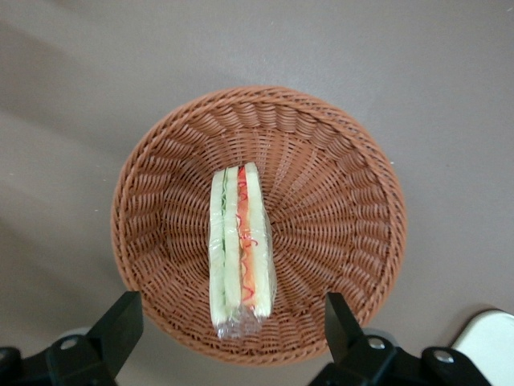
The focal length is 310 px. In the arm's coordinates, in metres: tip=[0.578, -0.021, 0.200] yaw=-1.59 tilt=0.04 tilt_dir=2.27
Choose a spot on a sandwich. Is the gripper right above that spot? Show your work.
Sandwich: pixel (238, 249)
Going straight down, the gripper lands at: (248, 232)
Gap right in the picture ≈ -0.008 m
Gap up in the picture ≈ -0.013 m
Picture right, in the arm's axes = (cos(yaw), sin(yaw)) = (cos(-1.59), sin(-1.59)) = (-0.019, -1.000)
Picture up, in the arm's axes = (-sin(yaw), cos(yaw)) = (1.000, -0.019)
Move = gap right × picture right + gap up × picture up = -0.008 × (-0.019, -1.000) + (-0.013) × (1.000, -0.019) = (-0.013, 0.008) m
Target = tip + move = (0.578, -0.021) + (-0.013, 0.008) = (0.565, -0.013) m
Distance to move = √((-0.013)² + 0.008²) = 0.015 m
Lined up (within 0.02 m)? 0.015 < 0.02, so yes
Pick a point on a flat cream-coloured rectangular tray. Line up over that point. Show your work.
Flat cream-coloured rectangular tray: pixel (491, 346)
Going straight down, the gripper lands at: (248, 232)
Gap right in the picture ≈ 0.294 m
Gap up in the picture ≈ -0.178 m
Picture right, in the arm's axes = (cos(yaw), sin(yaw)) = (cos(-1.59), sin(-1.59)) = (-0.019, -1.000)
Picture up, in the arm's axes = (-sin(yaw), cos(yaw)) = (1.000, -0.019)
Move = gap right × picture right + gap up × picture up = 0.294 × (-0.019, -1.000) + (-0.178) × (1.000, -0.019) = (-0.184, -0.291) m
Target = tip + move = (0.578, -0.021) + (-0.184, -0.291) = (0.394, -0.312) m
Distance to move = √((-0.184)² + (-0.291)²) = 0.344 m
Lined up before moving (within 0.02 m)? 0.344 ≥ 0.02, so no
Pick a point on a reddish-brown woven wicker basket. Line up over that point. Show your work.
Reddish-brown woven wicker basket: pixel (336, 162)
Going straight down, the gripper lands at: (248, 232)
Gap right in the picture ≈ 0.091 m
Gap up in the picture ≈ 0.055 m
Picture right, in the arm's axes = (cos(yaw), sin(yaw)) = (cos(-1.59), sin(-1.59)) = (-0.019, -1.000)
Picture up, in the arm's axes = (-sin(yaw), cos(yaw)) = (1.000, -0.019)
Move = gap right × picture right + gap up × picture up = 0.091 × (-0.019, -1.000) + 0.055 × (1.000, -0.019) = (0.053, -0.092) m
Target = tip + move = (0.578, -0.021) + (0.053, -0.092) = (0.631, -0.113) m
Distance to move = √(0.053² + (-0.092)²) = 0.106 m
Lined up before moving (within 0.02 m)? 0.106 ≥ 0.02, so no
